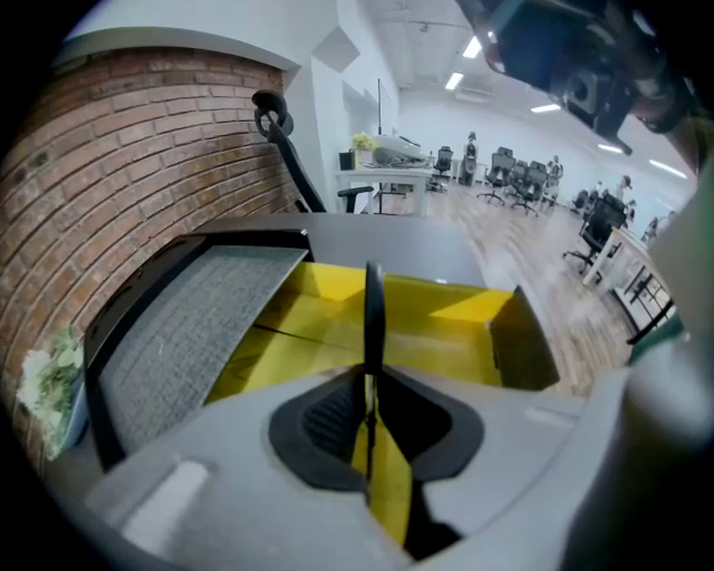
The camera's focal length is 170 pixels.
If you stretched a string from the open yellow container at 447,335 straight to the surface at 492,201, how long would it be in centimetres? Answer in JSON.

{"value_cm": 460.5}

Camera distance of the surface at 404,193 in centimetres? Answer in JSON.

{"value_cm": 336.0}

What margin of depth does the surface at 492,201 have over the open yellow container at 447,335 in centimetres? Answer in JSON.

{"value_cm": 299.9}

